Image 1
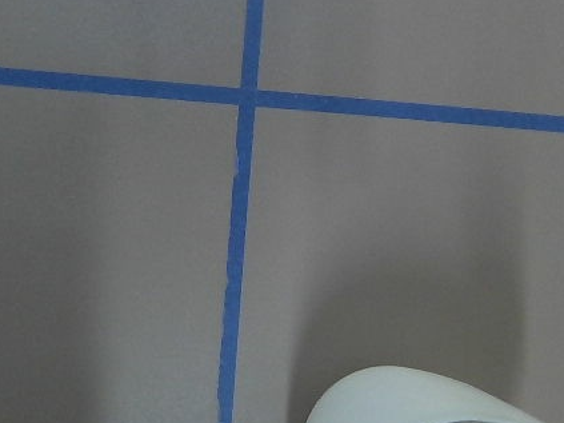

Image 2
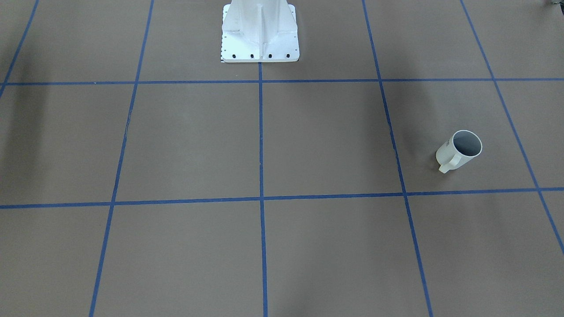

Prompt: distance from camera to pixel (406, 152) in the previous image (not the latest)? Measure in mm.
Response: Maybe 384 mm.

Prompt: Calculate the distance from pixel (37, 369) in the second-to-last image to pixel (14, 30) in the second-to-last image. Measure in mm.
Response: The distance is about 197 mm.

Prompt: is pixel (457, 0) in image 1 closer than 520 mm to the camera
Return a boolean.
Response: True

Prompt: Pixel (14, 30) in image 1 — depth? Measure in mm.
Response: It's about 346 mm away.

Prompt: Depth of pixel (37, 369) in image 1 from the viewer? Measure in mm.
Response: Looks like 348 mm.

